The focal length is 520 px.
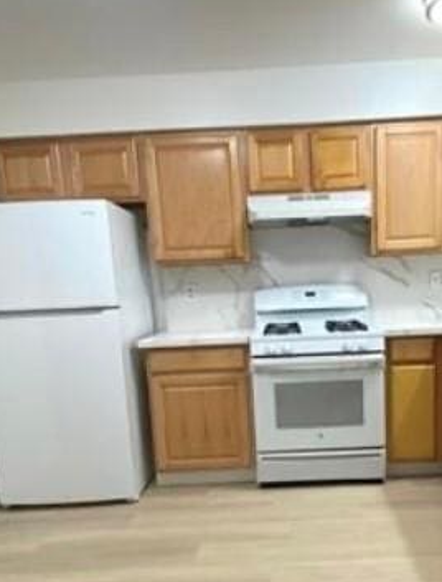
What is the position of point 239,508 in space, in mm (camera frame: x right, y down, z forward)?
(100, 1145, 2596)

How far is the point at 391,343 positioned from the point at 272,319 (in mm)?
778

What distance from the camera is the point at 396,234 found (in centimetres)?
302

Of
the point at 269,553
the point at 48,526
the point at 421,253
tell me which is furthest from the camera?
the point at 421,253

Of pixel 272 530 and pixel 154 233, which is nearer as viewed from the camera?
pixel 272 530

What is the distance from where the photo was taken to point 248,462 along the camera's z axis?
2.91 m

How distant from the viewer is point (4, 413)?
287cm

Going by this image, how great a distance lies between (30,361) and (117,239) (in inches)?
31.1

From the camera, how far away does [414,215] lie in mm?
3005

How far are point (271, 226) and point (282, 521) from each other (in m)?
1.77

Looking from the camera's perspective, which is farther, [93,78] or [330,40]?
[93,78]

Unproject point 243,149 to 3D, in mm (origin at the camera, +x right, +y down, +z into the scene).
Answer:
(148, -790, 3137)

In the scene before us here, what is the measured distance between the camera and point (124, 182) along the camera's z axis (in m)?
3.22

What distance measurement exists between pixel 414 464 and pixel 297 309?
1.17 metres

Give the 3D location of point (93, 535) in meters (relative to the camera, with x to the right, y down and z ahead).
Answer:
(-0.61, 1.18, 2.46)

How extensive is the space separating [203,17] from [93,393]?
187 centimetres

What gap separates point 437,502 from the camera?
95.5 inches

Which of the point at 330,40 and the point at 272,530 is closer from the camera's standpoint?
the point at 272,530

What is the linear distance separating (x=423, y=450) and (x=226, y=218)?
5.78ft

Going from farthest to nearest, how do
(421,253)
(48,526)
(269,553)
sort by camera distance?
1. (421,253)
2. (48,526)
3. (269,553)

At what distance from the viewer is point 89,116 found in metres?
3.25

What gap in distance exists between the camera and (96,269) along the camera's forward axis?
2.80 m

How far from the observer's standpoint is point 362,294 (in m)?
3.24
